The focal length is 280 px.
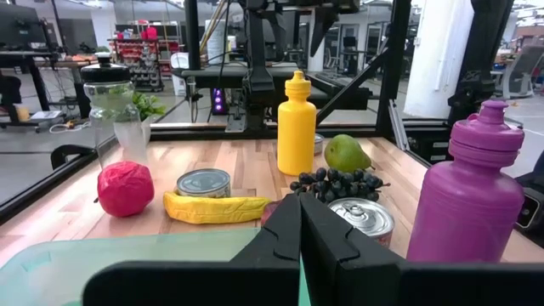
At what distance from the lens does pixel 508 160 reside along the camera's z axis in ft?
0.677

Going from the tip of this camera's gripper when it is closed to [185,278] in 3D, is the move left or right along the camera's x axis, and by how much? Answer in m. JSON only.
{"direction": "left", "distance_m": 0.021}

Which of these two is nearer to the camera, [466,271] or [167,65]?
[466,271]

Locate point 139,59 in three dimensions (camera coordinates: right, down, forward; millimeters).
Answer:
(-2166, -1556, 4389)

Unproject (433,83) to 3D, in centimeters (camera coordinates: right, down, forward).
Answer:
(209.8, -95.1, 359.4)

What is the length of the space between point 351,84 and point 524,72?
3.758 meters

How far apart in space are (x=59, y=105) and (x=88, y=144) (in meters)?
1.307

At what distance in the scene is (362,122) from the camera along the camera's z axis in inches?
33.23

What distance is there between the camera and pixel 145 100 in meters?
0.655

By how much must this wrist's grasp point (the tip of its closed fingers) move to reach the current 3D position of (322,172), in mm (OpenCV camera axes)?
(65, 6, 323)

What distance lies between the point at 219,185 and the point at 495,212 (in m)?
0.337

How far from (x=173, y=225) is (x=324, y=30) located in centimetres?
39.5

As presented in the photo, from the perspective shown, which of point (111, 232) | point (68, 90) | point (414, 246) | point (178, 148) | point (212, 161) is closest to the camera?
point (414, 246)

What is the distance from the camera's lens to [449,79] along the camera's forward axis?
140.08 inches

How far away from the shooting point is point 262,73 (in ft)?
2.294

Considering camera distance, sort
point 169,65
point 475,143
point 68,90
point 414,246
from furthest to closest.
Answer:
1. point 169,65
2. point 68,90
3. point 414,246
4. point 475,143

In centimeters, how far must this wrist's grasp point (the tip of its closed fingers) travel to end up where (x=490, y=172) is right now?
18.9

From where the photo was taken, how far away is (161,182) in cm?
51.7

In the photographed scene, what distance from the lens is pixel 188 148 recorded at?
686 mm

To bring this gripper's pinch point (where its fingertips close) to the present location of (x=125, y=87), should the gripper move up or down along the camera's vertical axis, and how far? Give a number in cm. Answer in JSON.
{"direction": "up", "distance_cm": 12.8}

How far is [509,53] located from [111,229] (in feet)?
15.151

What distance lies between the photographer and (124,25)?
424.1 cm

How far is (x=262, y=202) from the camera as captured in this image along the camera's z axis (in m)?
0.404

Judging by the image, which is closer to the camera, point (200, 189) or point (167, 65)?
point (200, 189)

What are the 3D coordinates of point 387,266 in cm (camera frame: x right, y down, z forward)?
(1.7, 1.6, 4.0)

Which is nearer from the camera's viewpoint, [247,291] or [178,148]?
[247,291]

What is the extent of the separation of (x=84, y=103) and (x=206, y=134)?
4.039 m
